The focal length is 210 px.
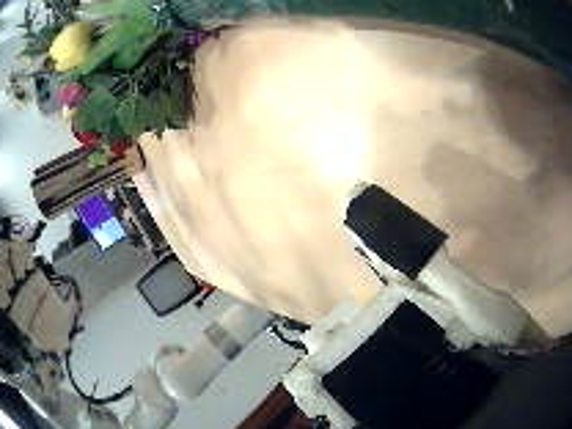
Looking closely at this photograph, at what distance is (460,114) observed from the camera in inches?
3.21

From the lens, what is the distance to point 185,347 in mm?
419

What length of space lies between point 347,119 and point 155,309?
2.086 m

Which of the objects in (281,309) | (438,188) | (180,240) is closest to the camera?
(438,188)

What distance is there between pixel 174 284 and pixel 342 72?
79.06 inches

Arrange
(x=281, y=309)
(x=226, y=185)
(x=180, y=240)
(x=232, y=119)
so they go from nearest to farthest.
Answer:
(x=232, y=119) < (x=226, y=185) < (x=281, y=309) < (x=180, y=240)

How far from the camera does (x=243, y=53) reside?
135mm

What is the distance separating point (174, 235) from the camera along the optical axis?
613mm

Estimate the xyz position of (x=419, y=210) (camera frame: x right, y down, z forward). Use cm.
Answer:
(8.9, 0.0, 12.7)

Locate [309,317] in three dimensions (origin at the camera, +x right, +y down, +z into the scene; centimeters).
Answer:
(3.6, 16.1, 31.7)

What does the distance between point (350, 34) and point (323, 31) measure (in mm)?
18

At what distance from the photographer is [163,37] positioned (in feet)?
0.356

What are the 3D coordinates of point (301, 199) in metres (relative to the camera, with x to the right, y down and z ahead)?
(0.014, -0.013, 0.188)

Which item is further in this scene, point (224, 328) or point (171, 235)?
point (171, 235)

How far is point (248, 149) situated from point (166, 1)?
0.468 ft

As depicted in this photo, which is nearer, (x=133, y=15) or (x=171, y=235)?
(x=133, y=15)

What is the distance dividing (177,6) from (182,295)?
1.997m

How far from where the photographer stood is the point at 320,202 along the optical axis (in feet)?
0.578

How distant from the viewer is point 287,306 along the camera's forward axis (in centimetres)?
34.3

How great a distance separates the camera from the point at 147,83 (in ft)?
0.488

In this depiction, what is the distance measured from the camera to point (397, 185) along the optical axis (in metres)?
0.128

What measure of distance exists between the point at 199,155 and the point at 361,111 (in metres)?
0.219
